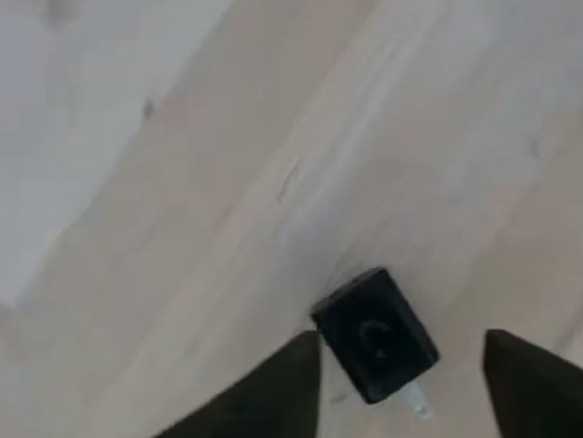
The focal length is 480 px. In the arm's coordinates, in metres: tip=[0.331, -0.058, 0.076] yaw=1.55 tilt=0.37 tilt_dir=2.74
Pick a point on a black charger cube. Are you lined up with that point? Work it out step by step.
Black charger cube: at (367, 321)
Spot straight below the gripper: (361, 316)
Error right in the picture ≈ 0.003 m
Error up in the picture ≈ -0.002 m
Picture right, in the arm's axes = (cos(yaw), sin(yaw)) = (cos(1.55), sin(1.55)) = (0.021, 1.000)
Picture up, in the arm's axes = (-sin(yaw), cos(yaw)) = (-1.000, 0.021)
Move = error right × picture right + error up × picture up = 0.003 × (0.021, 1.000) + (-0.002) × (-1.000, 0.021) = (0.002, 0.003) m
Goal = tip + move = (0.331, -0.058) + (0.002, 0.003) = (0.333, -0.055) m
Distance to move = √(0.002² + 0.003²) = 0.004 m
Lined up (within 0.02 m)? 0.004 < 0.02, so yes
